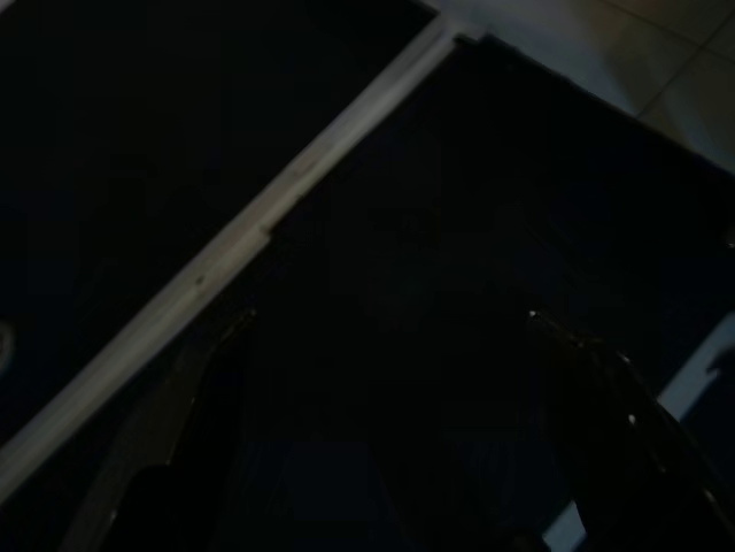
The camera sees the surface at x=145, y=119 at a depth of 940 mm.
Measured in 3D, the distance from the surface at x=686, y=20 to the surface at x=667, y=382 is 669 mm.
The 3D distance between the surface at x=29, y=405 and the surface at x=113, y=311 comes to 205 mm.
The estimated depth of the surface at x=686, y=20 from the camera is 844 mm.
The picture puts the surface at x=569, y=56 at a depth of 845 mm.
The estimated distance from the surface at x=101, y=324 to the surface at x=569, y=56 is 967 mm.
